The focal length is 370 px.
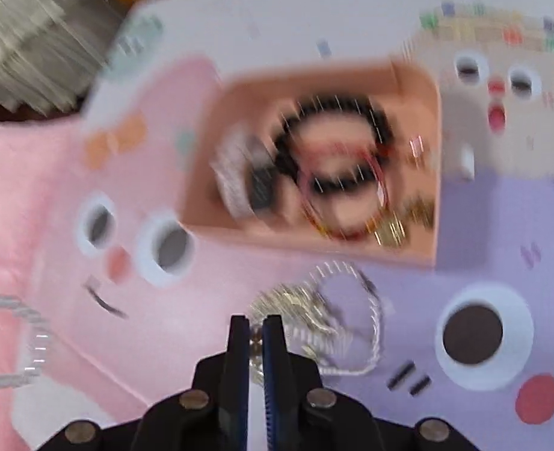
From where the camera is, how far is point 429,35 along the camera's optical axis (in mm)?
266

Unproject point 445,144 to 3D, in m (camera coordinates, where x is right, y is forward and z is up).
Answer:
(0.121, 0.240, 0.057)

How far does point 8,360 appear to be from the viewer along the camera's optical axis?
59.1 cm

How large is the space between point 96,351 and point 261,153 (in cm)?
25.1

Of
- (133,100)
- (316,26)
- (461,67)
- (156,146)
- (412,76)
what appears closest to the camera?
(412,76)

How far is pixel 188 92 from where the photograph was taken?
360 mm

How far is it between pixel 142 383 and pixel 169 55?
1.182ft

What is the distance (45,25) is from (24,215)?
0.881 m

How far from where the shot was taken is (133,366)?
297mm

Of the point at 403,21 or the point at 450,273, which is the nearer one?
the point at 450,273

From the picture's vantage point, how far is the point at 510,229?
206 millimetres

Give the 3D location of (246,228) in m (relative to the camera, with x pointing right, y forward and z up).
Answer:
(-0.024, 0.284, -0.002)

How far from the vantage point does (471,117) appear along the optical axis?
0.772ft

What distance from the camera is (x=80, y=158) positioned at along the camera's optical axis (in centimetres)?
41.5

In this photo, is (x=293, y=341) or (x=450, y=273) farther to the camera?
(x=293, y=341)

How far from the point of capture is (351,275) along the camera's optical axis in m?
0.243

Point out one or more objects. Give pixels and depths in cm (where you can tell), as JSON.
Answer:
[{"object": "box", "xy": [415, 92], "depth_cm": 24.1}, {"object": "red bangle", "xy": [343, 199]}, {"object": "black bead bracelet", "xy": [333, 115]}, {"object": "cartoon-printed table", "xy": [553, 295], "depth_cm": 18.3}]

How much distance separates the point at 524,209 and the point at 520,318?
7.1 centimetres
